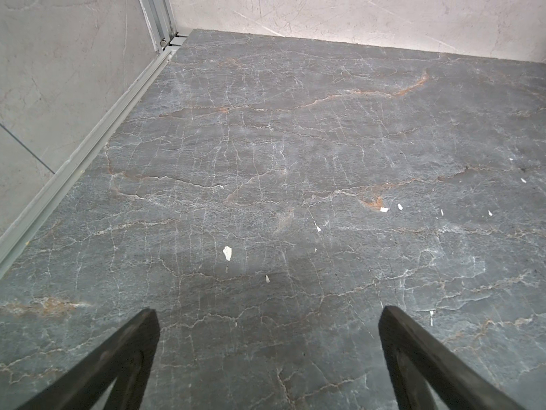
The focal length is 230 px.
[request] Is it pixel (206,61) or pixel (519,204) that's closer to the camera?
[reply] pixel (519,204)
[request] Tell me: pixel (532,71) or pixel (485,108), which is nearer the camera?
[reply] pixel (485,108)
[request] Distance of pixel (213,387) from the lens? Answer in cm.
[reply] 12.9 centimeters
[request] Tell me how far into the scene pixel (98,309) sits, measured from the camera. Answer in cm.
[reply] 14.7 centimeters
[request] Give me the range from the camera to pixel (243,66). Answer in cm.
[reply] 29.9 centimeters
